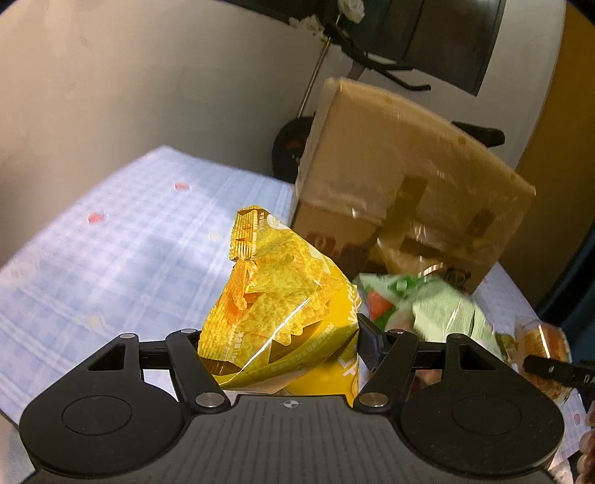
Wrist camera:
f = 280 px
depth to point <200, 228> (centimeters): 36.6
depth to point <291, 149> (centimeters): 142.9
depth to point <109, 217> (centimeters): 32.6
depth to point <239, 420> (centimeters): 5.3
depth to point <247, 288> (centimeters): 12.5
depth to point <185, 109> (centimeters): 104.4
